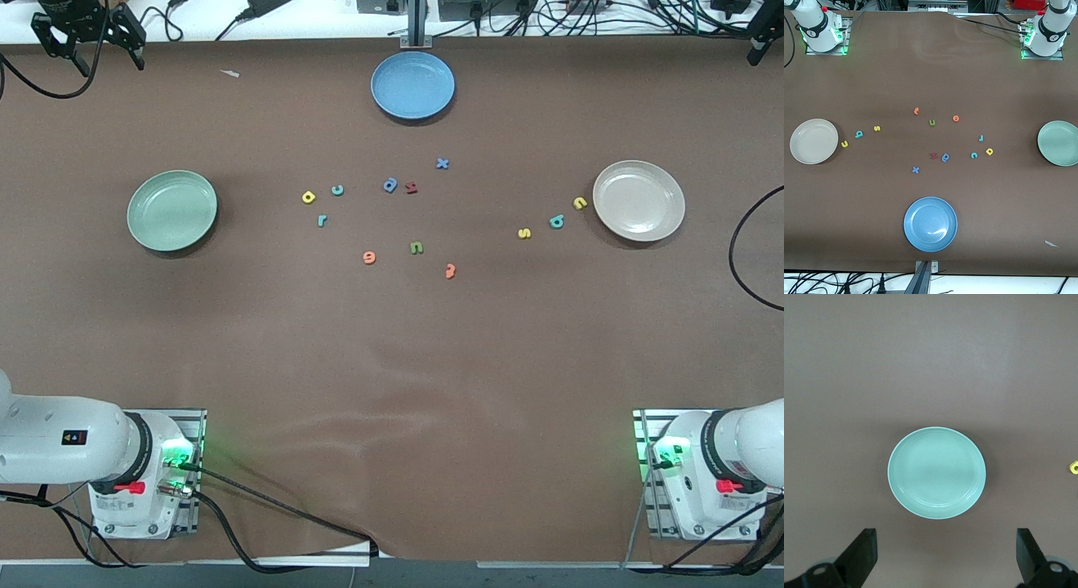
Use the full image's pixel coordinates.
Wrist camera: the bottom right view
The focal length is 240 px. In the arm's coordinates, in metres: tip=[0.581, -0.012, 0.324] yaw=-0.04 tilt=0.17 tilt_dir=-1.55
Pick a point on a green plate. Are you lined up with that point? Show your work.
Green plate: pixel (937, 472)
Where the gripper would land: (955, 434)
Error right in the picture ≈ -0.040 m
Error up in the picture ≈ -0.085 m
Picture right, in the arm's axes = (cos(yaw), sin(yaw)) = (cos(-0.04), sin(-0.04)) = (0.999, -0.040)
Picture up, in the arm's axes = (-sin(yaw), cos(yaw)) = (0.040, 0.999)
Move = error right × picture right + error up × picture up = -0.040 × (0.999, -0.040) + (-0.085) × (0.040, 0.999) = (-0.043, -0.083) m
Target = tip + move = (0.581, -0.012) + (-0.043, -0.083) = (0.538, -0.095) m
Length of the move = √((-0.043)² + (-0.083)²) = 0.093 m
Lined up (within 0.02 m)? 0.093 ≥ 0.02, so no
